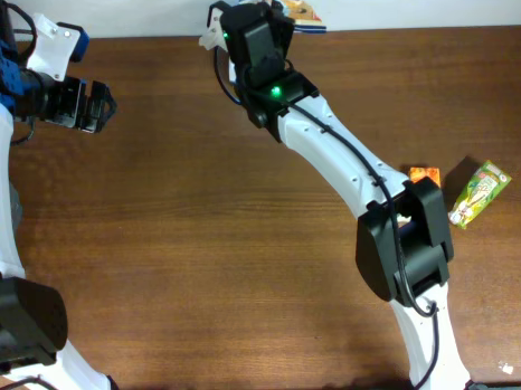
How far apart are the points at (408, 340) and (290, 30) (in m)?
0.458
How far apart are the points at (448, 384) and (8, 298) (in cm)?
53.5
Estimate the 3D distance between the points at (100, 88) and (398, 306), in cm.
46.5
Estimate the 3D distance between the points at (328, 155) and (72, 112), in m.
0.333
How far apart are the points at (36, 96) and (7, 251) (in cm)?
22.9
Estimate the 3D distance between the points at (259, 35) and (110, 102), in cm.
23.7
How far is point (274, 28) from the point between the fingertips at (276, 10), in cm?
10.3
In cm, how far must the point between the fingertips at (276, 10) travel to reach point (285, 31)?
10.6
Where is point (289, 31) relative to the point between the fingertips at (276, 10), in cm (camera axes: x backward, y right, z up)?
8.7, 1.4, -6.2
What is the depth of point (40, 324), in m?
0.458
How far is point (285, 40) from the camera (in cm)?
76.4
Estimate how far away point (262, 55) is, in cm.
65.4
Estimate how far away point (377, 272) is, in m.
0.557
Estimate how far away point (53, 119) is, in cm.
66.6
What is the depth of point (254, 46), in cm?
64.0
